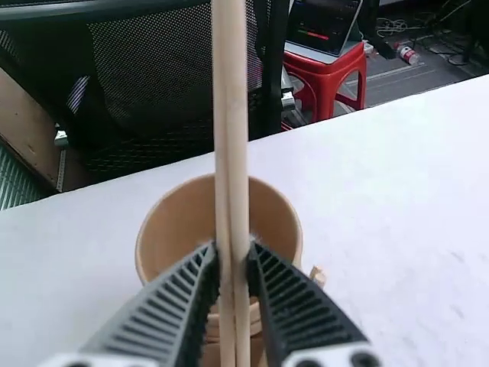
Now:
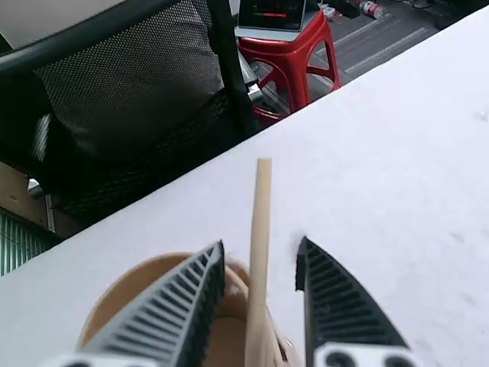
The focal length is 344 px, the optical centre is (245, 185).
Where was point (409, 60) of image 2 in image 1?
[443, 96]
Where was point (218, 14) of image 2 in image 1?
[276, 16]
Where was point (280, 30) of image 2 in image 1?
[319, 51]
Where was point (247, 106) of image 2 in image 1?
[278, 109]
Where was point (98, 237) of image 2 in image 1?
[120, 190]
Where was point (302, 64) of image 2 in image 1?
[333, 88]
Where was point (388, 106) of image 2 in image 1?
[416, 132]
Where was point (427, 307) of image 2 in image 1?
[419, 311]
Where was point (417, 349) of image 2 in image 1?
[403, 345]
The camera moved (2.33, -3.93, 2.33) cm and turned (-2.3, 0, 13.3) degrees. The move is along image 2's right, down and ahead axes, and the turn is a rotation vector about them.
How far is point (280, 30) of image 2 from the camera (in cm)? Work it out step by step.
Match in image 1: (319, 51)
Lens distortion: small
Corrected for the turn = (319, 51) rotated by (2.3, 0, -13.3) degrees = (285, 21)
Disparity in y = 21 - 30 = -9 px, too small to triangulate
Depth by eye: about 122.1 cm
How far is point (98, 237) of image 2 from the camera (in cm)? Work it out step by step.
Match in image 1: (120, 190)
Lens distortion: small
Corrected for the turn = (120, 190) rotated by (2.3, 0, -13.3) degrees = (123, 205)
Disparity in y = 205 - 237 = -32 px
Pixels from centre = 205 - 185 = 20 px
Depth = (focal length * move down - pixels from centre * move ahead) / disparity = (344 * (-3.93) - 20 * 2.33) / (-32) = (-1351.92 - 46.6) / (-32) = -1398.52 / (-32) = 43.7 cm
